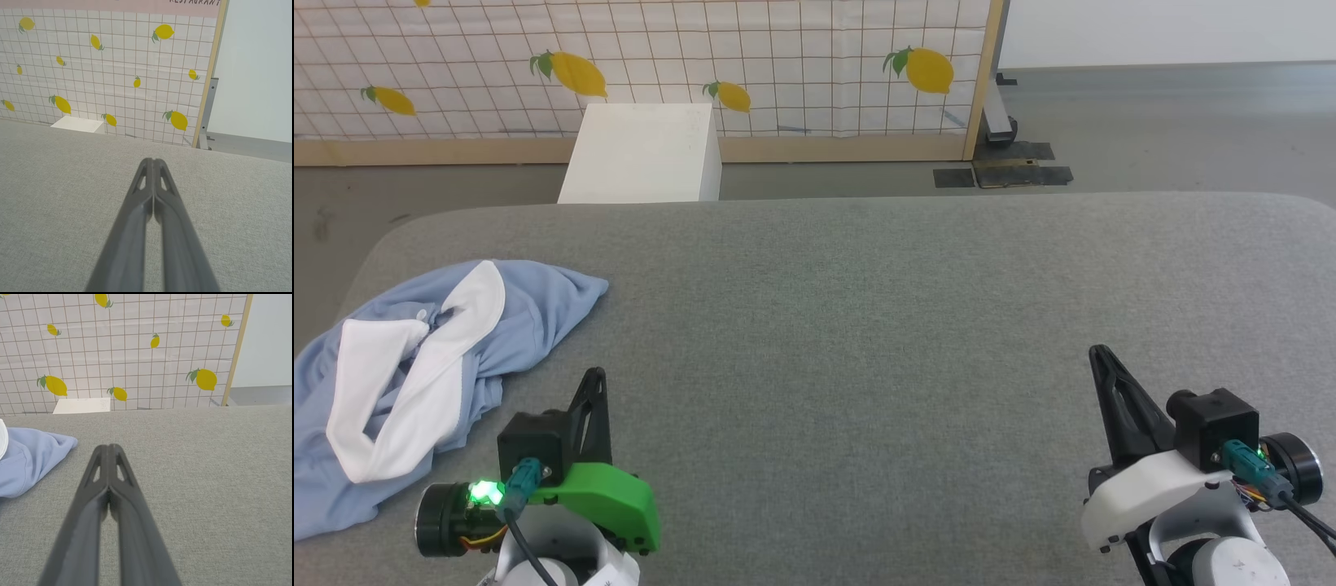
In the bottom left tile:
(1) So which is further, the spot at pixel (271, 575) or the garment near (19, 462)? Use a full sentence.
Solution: Given the spot at pixel (271, 575) and the garment near (19, 462), the farther one from the lens is the garment near (19, 462).
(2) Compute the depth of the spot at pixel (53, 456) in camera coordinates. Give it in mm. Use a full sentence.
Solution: The spot at pixel (53, 456) is at a depth of 284 mm.
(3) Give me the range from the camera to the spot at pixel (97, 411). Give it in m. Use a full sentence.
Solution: The estimated depth of the spot at pixel (97, 411) from the camera is 0.859 m.
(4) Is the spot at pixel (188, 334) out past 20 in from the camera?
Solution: yes
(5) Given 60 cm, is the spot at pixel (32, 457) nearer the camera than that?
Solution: yes
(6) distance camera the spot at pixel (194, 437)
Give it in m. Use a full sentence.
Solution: The distance from the camera to the spot at pixel (194, 437) is 0.372 m.
